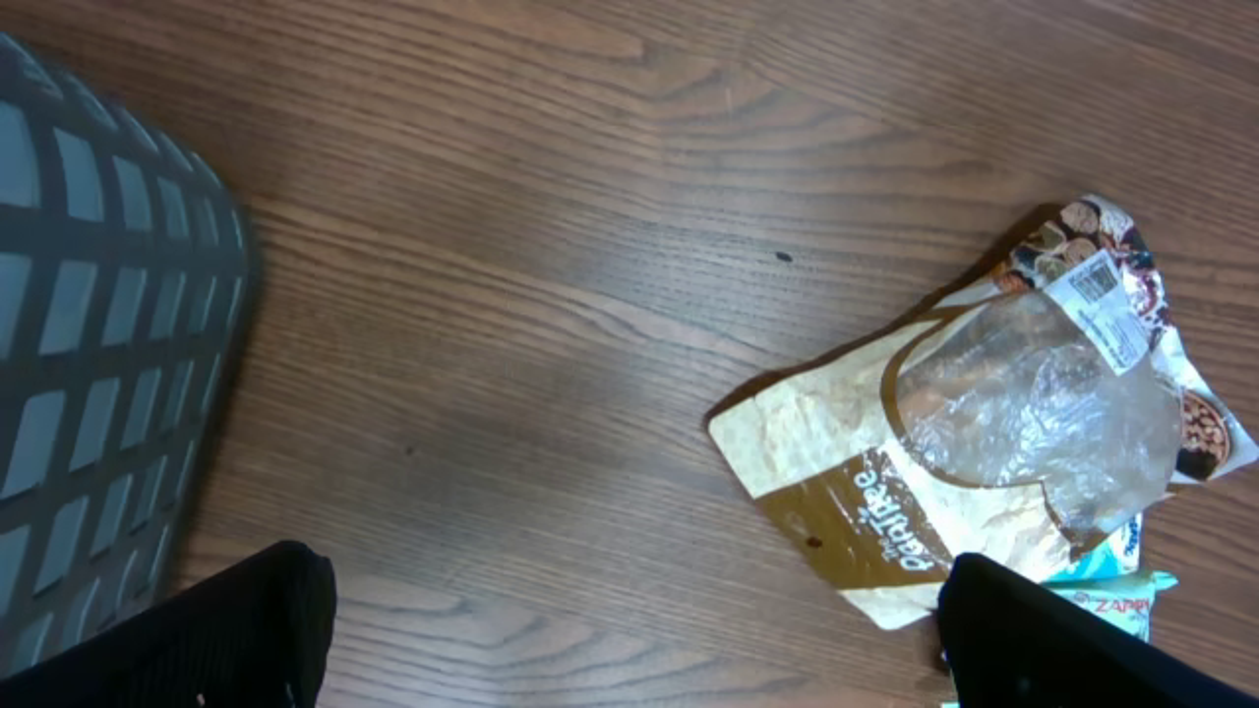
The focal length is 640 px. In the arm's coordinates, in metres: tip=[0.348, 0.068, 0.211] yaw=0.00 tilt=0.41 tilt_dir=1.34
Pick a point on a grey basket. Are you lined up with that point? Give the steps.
Grey basket: at (128, 248)
Where the gripper would land: (584, 400)
Error right in the image ~ -0.136 m
Error up in the image ~ 0.058 m
Image right, in the arm's axes = (cos(yaw), sin(yaw)) = (cos(0.00), sin(0.00)) = (1.000, 0.000)
Image up, in the arm's axes = (-sin(yaw), cos(yaw)) = (0.000, 1.000)
Move = error right * image right + error up * image up = -0.136 * (1.000, 0.000) + 0.058 * (0.000, 1.000) = (-0.136, 0.058) m
New position = tip + move = (0.348, 0.068) + (-0.136, 0.058) = (0.212, 0.126) m
Length of the move = sqrt((-0.136)**2 + 0.058**2) = 0.148 m
Lined up (within 0.02 m)? 0.148 >= 0.02, so no
